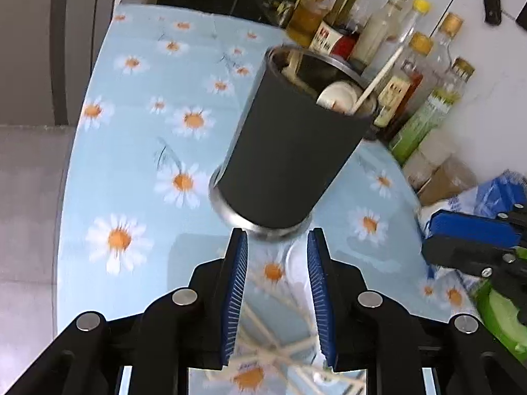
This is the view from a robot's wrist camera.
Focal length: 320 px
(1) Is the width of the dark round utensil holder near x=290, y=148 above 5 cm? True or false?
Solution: true
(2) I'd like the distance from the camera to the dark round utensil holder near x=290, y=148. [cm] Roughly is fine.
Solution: 25 cm
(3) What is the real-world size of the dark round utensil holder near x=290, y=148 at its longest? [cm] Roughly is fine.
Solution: 19 cm
